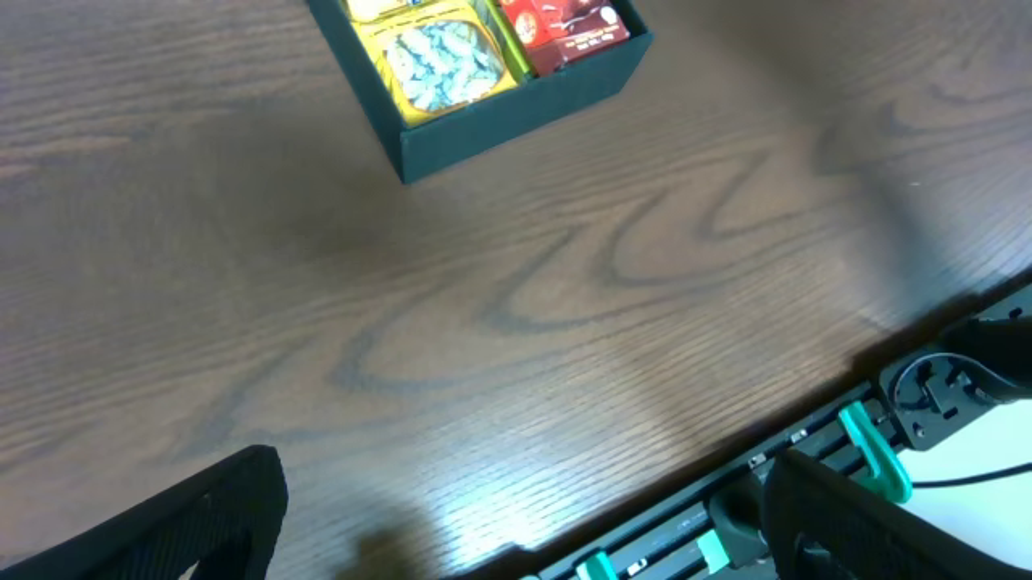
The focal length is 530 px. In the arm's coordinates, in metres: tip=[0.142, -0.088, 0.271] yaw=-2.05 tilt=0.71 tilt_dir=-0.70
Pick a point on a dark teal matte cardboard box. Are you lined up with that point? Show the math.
Dark teal matte cardboard box: pixel (431, 145)
Spot straight below the gripper: (441, 431)
Gap right in the picture ~ -0.016 m
Gap up in the picture ~ 0.192 m
Picture right, in the arm's axes = (cos(yaw), sin(yaw)) = (cos(-2.05), sin(-2.05)) = (-0.461, -0.887)
Picture up, in the arm's axes = (-sin(yaw), cos(yaw)) = (0.887, -0.461)
Move = gap right * picture right + gap up * picture up = -0.016 * (-0.461, -0.887) + 0.192 * (0.887, -0.461) = (0.178, -0.074) m
New position = tip + move = (0.142, -0.088) + (0.178, -0.074) = (0.320, -0.162) m
Distance to move = sqrt(0.178**2 + (-0.074)**2) = 0.193 m
Lined up (within 0.02 m)? 0.193 >= 0.02, so no
